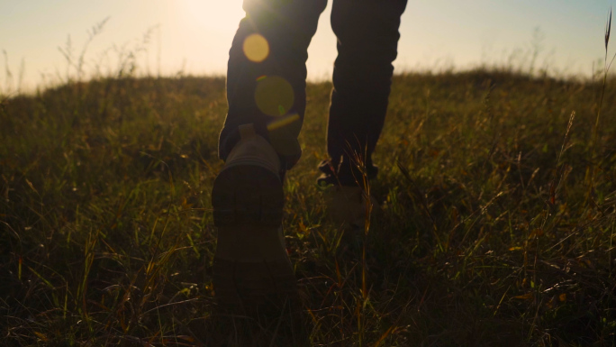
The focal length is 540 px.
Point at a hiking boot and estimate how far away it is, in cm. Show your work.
Location: (251, 229)
Edges: (248, 124), (253, 312)
Span in pixels = sqrt((253 - 248)^2 + (312 - 124)^2) = 188 px
True span: about 30.0 cm
Depth = focal length * true span / span in pixels = 540 * 30.0 / 188 = 86.2 cm
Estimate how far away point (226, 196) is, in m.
0.856
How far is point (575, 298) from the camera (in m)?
0.929
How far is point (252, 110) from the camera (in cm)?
96.2
